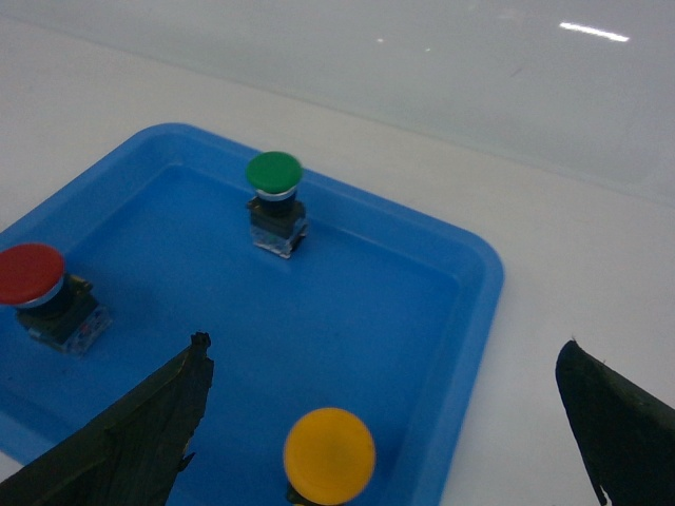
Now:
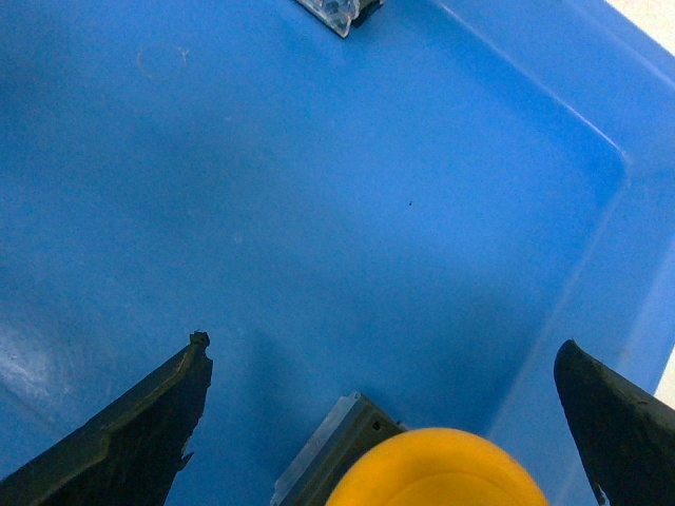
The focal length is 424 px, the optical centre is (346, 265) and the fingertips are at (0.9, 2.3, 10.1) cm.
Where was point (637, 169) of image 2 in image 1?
[464, 283]
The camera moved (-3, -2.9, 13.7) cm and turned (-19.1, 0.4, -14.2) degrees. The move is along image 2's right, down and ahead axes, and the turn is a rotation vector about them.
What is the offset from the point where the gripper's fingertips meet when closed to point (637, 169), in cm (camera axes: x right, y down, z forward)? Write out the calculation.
Match in image 1: (464, 283)
Lens distortion: small
With the camera's turn undone = (464, 283) rotated by (19.1, -0.4, 14.2) degrees = (474, 169)
Shift in x = 474 - 637 = -163 px
Pixels from centre = 474 - 346 = 128 px
Depth = (focal length * move right - pixels from centre * move ahead) / shift = (424 * (-3) - 128 * 13.7) / (-163) = (-1272 - 1753.6) / (-163) = -3025.6 / (-163) = 18.6 cm
Right of the camera ~ 12.9 cm
Down from the camera ~ -4.3 cm
Offset = (right, down, depth) - fingertips = (12.9, -4.3, 18.6) - (0.9, 2.3, 10.1) = (12.0, -6.6, 8.5) cm
Between the fingers? no
